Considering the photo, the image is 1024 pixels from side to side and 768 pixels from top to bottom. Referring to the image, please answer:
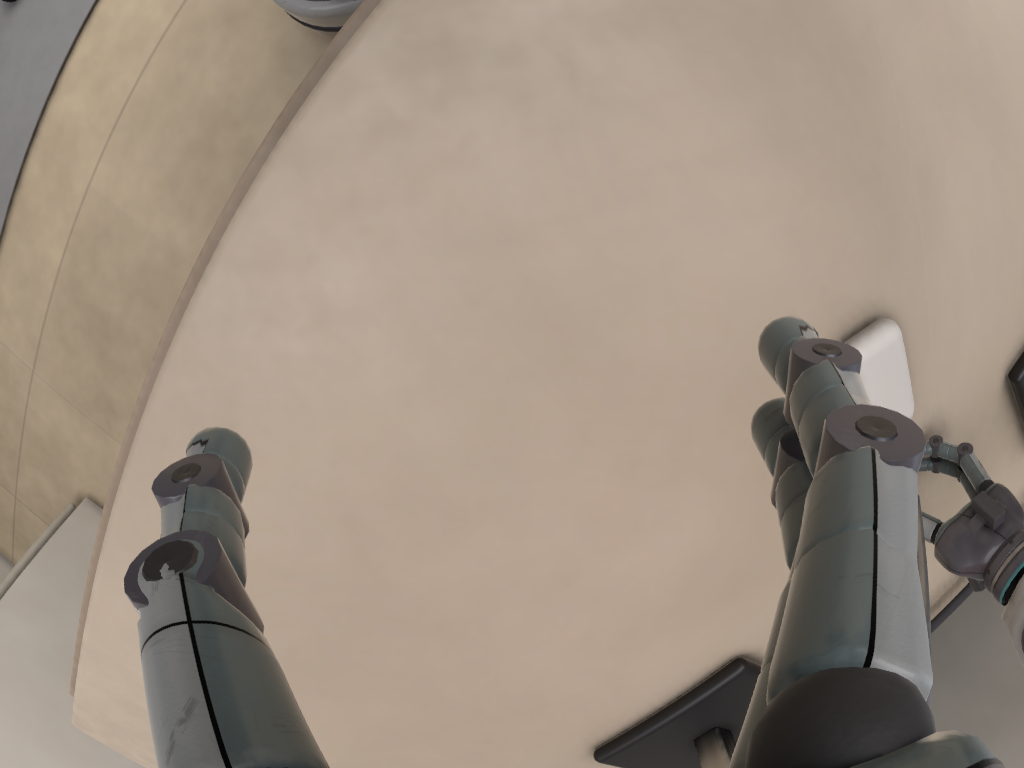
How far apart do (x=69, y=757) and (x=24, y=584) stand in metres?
0.477

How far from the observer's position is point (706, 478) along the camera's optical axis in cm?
42.3

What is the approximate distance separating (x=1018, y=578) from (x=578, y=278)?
1.357 feet

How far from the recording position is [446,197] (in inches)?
12.68

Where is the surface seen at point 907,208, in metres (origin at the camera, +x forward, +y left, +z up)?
(0.332, -0.320, 0.142)

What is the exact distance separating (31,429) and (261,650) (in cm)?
182.2

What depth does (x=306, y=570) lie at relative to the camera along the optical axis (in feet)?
1.455

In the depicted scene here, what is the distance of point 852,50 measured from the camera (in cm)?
28.2

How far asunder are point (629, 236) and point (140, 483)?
46.1 centimetres

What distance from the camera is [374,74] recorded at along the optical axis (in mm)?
286

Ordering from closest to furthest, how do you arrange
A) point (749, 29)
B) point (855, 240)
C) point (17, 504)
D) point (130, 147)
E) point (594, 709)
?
point (749, 29)
point (855, 240)
point (594, 709)
point (130, 147)
point (17, 504)

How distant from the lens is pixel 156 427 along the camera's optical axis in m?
0.377

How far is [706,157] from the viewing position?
0.317 m

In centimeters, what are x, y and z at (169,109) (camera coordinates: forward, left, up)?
(88.0, 74.1, 59.4)

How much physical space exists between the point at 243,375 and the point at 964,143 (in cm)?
62.5

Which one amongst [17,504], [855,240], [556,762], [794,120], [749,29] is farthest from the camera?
[17,504]

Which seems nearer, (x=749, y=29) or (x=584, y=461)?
(x=749, y=29)

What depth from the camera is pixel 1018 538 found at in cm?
26.8

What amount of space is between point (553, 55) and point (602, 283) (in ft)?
0.507

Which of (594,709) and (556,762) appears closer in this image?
(594,709)

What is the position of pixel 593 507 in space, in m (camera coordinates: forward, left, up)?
(0.427, -0.067, -0.102)

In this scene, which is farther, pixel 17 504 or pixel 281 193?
pixel 17 504

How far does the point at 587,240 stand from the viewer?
0.338m
